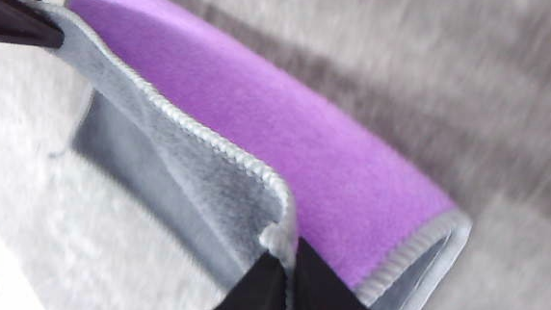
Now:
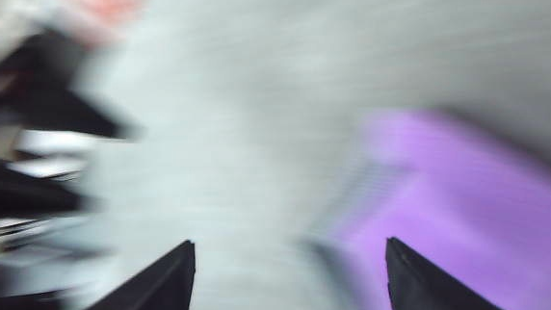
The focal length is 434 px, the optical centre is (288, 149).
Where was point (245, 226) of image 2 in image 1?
[48, 136]
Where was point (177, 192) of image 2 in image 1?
out of view
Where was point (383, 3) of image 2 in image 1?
out of view
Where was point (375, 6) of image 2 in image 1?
out of view
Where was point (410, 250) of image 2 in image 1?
on the gripper
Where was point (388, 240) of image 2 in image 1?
on the gripper
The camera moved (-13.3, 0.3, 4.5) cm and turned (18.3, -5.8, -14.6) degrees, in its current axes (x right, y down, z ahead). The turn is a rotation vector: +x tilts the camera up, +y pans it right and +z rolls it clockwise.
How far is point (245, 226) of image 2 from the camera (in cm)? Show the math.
Same point in image 1: (48, 136)
Lens distortion: small
Corrected for the turn = (48, 136) rotated by (-18.3, 5.8, 14.6) degrees = (91, 219)
Disparity in x = 91 - 245 = -154 px
Pixels from centre = 91 - 288 = -197 px
Depth = (focal length * move right - pixels from centre * move ahead) / disparity = (434 * (-13.3) - (-197) * 4.5) / (-154) = (-5772.2 - (-886.5)) / (-154) = -4885.7 / (-154) = 31.7 cm
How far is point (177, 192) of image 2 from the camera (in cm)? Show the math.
Same point in image 1: out of view, so can't triangulate
Depth by eye: about 40.4 cm
